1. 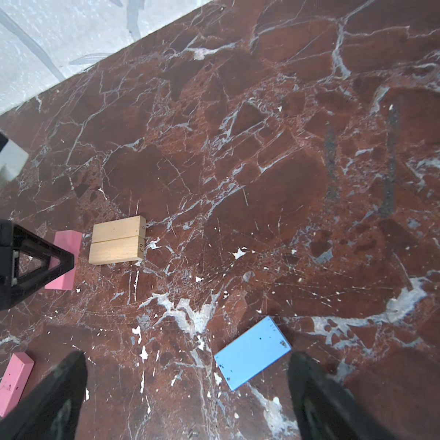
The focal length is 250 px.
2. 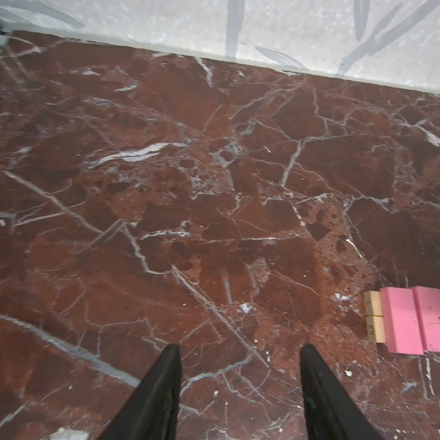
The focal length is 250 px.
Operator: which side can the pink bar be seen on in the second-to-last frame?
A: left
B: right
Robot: A
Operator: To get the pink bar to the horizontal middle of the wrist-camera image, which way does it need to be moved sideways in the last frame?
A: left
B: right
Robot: A
